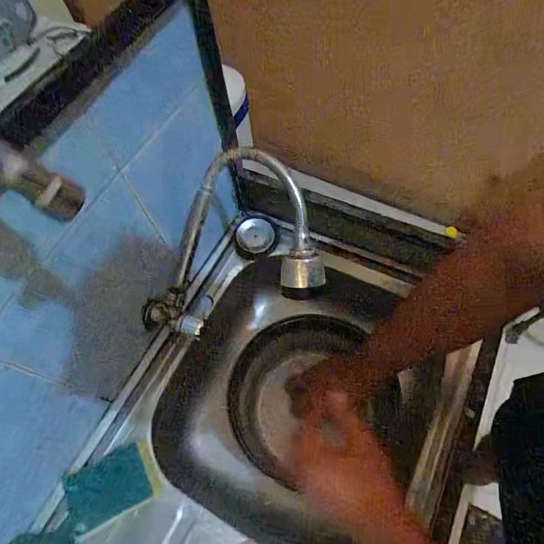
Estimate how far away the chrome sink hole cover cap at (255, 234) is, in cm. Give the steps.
Endpoints: (235, 236), (275, 236)
Actual size ≈ 6.8 cm
Size in pixels = 275 - 235 = 40 px
Focal length ≈ 380 px
Depth = focal length * actual size / size in pixels = 380 * 6.8 / 40 = 64.6 cm
